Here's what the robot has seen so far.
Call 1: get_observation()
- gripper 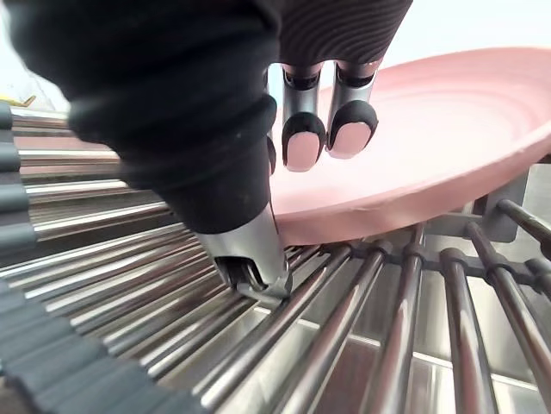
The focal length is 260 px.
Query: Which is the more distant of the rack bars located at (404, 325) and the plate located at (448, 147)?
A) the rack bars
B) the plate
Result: B) the plate
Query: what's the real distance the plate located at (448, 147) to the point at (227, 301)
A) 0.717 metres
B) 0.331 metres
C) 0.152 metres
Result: C) 0.152 metres
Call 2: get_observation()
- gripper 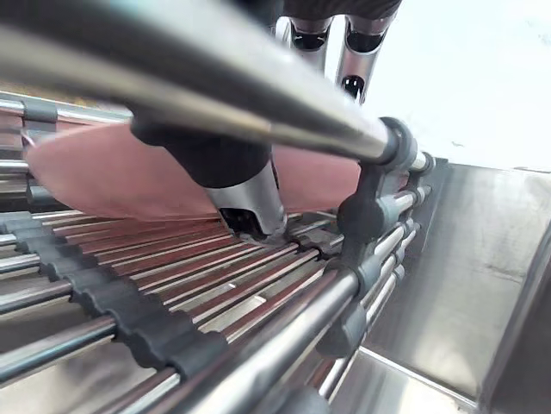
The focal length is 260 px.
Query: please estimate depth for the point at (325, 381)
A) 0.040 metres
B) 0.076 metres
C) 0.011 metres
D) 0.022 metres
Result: B) 0.076 metres
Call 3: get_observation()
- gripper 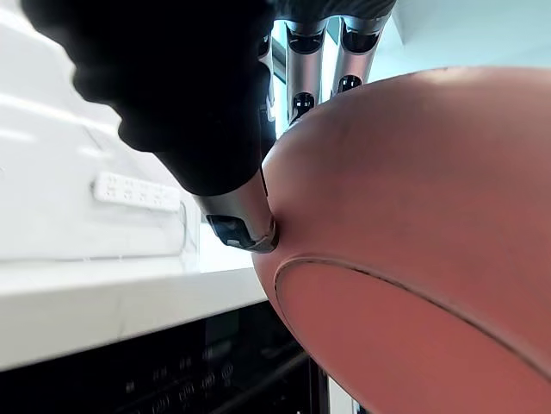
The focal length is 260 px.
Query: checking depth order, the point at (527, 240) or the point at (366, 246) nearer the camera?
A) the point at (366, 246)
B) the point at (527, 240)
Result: B) the point at (527, 240)
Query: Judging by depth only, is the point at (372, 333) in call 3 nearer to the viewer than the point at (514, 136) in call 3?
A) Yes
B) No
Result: B) No
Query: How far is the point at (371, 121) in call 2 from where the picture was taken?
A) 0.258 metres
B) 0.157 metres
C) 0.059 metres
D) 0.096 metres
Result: C) 0.059 metres
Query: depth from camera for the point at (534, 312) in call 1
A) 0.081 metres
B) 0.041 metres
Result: A) 0.081 metres
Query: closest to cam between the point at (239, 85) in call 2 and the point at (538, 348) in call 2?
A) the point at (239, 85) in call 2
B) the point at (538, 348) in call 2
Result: A) the point at (239, 85) in call 2
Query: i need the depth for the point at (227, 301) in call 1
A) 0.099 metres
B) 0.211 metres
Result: A) 0.099 metres
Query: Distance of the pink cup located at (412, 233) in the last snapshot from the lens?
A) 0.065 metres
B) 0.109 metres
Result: A) 0.065 metres
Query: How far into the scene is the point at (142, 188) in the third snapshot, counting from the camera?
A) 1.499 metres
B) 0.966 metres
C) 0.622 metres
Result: C) 0.622 metres
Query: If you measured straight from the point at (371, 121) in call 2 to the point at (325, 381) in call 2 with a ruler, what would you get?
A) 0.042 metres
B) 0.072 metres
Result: B) 0.072 metres
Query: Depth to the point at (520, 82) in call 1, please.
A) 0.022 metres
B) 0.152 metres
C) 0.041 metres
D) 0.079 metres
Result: B) 0.152 metres
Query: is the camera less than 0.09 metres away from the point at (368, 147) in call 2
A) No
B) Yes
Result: B) Yes
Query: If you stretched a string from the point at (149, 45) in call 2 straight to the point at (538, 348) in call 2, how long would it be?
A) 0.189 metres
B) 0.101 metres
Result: A) 0.189 metres
